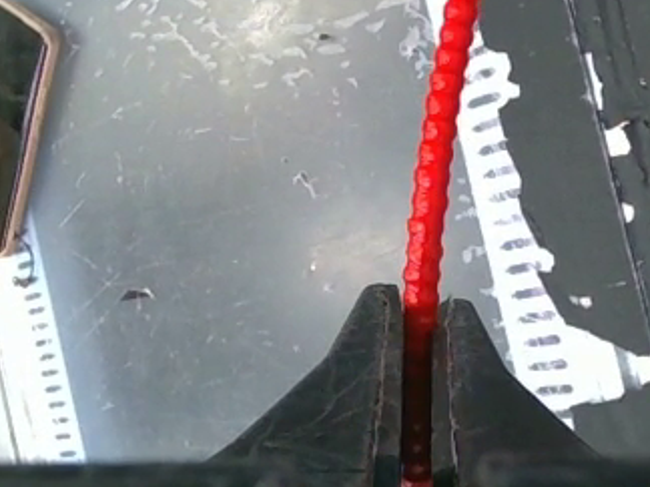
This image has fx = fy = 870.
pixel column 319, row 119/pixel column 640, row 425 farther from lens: pixel column 319, row 119
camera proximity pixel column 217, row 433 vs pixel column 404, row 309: pixel column 404, row 309
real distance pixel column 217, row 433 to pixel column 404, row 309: 42 cm
